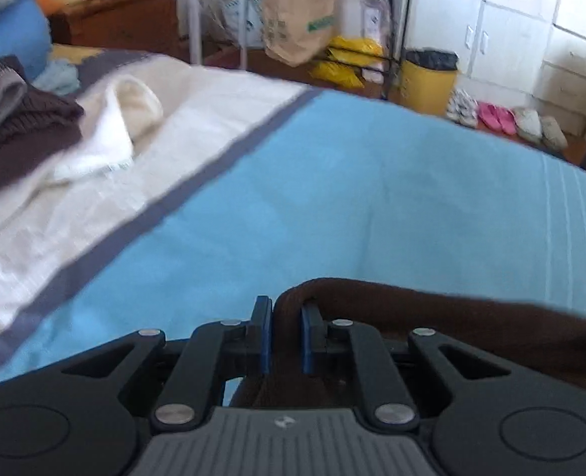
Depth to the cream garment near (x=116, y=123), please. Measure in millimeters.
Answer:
about 353 millimeters
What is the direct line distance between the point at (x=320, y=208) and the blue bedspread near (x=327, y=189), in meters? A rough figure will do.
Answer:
about 0.03 meters
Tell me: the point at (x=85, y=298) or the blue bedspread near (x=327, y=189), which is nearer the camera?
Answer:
the point at (x=85, y=298)
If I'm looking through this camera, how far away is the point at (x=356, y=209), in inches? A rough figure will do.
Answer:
about 13 inches
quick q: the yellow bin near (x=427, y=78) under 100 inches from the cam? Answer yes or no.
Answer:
yes
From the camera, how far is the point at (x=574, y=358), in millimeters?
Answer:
about 171 millimeters
